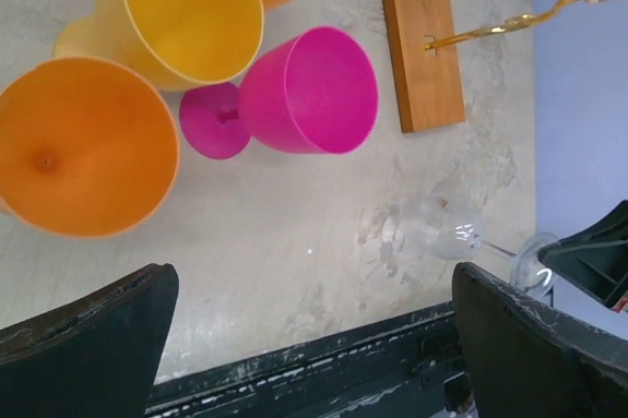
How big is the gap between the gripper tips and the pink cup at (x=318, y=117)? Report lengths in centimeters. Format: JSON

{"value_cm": 23.9}

